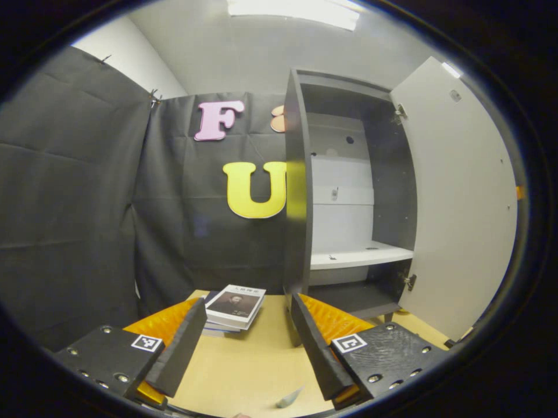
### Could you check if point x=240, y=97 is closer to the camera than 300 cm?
Yes.

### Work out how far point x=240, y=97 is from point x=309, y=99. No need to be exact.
67 cm.

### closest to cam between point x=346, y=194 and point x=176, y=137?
Point x=346, y=194.

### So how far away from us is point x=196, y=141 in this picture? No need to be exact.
94 cm.

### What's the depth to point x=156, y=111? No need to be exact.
87 cm.

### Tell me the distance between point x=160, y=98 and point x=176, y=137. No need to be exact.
52 cm.

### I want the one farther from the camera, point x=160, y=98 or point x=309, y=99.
Point x=160, y=98.

